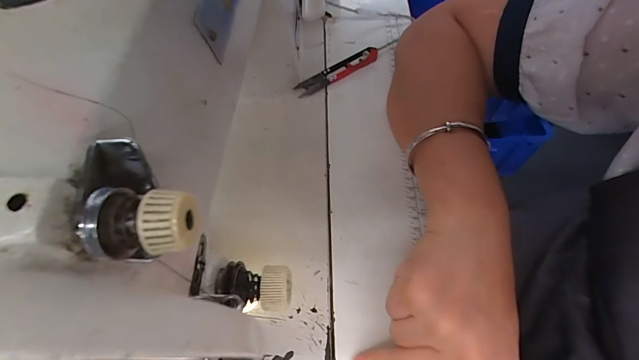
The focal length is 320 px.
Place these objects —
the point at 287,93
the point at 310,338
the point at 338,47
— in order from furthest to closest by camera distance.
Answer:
the point at 338,47 > the point at 287,93 > the point at 310,338

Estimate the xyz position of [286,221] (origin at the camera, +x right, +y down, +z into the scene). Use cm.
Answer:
(-3.1, 3.9, 30.6)

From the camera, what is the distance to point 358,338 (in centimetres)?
25.0

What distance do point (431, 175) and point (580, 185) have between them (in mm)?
407

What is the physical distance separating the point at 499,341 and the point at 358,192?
0.166 meters

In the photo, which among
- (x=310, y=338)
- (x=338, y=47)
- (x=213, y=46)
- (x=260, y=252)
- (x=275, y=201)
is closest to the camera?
(x=213, y=46)

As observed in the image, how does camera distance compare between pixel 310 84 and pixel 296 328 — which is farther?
pixel 310 84

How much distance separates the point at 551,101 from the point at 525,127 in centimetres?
64.4

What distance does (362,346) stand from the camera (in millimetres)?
247

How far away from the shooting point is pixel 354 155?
1.070 ft

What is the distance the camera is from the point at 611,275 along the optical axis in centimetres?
27.7

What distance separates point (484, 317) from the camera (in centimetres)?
17.8

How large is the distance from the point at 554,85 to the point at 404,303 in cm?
19.6

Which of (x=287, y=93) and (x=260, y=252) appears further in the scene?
(x=287, y=93)

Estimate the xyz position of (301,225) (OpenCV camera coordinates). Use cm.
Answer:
(-1.6, 4.3, 30.3)

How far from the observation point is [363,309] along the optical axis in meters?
0.261

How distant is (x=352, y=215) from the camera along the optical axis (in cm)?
29.8

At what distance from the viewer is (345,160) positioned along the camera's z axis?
0.326 metres

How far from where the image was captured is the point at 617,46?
221 millimetres

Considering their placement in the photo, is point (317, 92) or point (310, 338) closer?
point (310, 338)

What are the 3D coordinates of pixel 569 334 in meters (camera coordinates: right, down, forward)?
(0.247, 0.153, 0.321)

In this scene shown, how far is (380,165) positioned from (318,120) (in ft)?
0.286

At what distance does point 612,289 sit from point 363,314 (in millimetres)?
219
